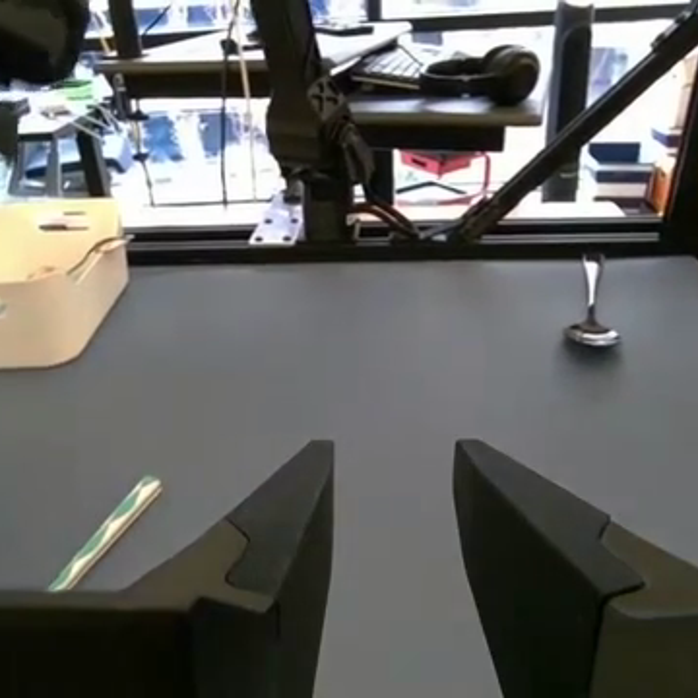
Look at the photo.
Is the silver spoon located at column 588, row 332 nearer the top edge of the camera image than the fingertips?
yes
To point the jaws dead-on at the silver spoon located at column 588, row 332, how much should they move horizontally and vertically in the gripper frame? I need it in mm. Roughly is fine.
192 mm to the right / 98 mm down
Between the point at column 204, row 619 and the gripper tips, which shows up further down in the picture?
the point at column 204, row 619
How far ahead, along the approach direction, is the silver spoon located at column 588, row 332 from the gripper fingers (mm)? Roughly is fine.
380 mm
